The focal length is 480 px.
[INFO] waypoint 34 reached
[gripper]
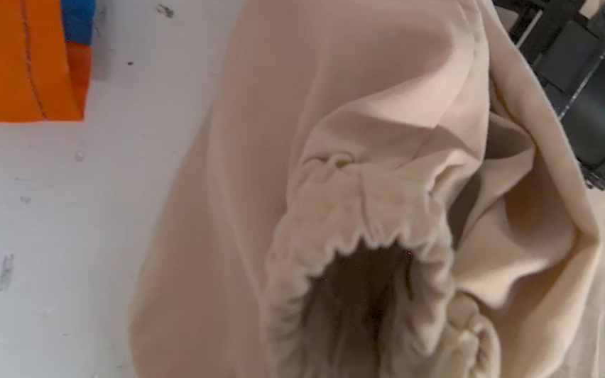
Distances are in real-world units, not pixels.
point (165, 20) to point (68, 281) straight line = 10 cm
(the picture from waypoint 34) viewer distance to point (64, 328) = 21 cm
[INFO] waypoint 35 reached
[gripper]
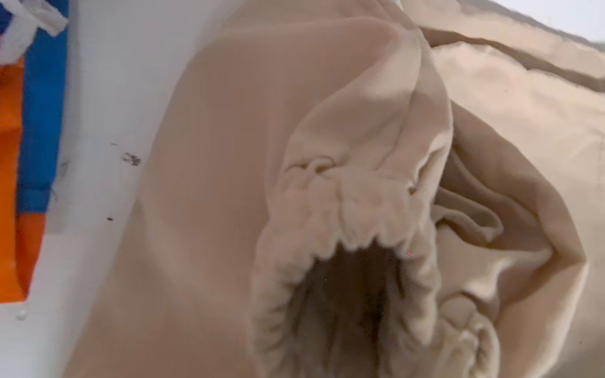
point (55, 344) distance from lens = 22 cm
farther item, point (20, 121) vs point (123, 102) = Point (123, 102)
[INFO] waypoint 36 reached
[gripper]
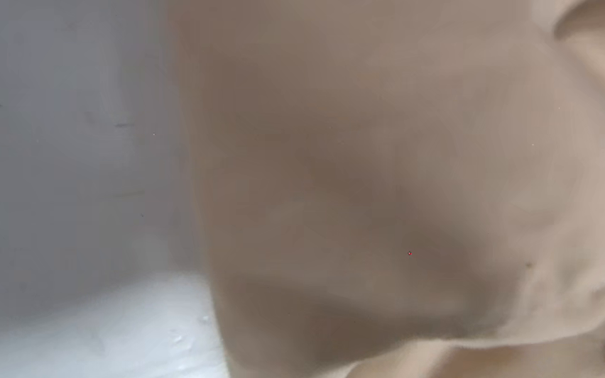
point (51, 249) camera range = 13 cm
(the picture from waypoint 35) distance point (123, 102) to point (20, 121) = 4 cm
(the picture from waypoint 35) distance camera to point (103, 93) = 22 cm
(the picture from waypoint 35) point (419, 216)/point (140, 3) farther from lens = Point (140, 3)
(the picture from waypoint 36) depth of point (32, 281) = 13 cm
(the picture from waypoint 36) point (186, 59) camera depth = 12 cm
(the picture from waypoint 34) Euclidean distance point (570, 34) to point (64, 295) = 23 cm
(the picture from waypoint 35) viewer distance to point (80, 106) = 22 cm
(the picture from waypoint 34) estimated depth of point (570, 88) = 19 cm
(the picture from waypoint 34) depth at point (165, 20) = 22 cm
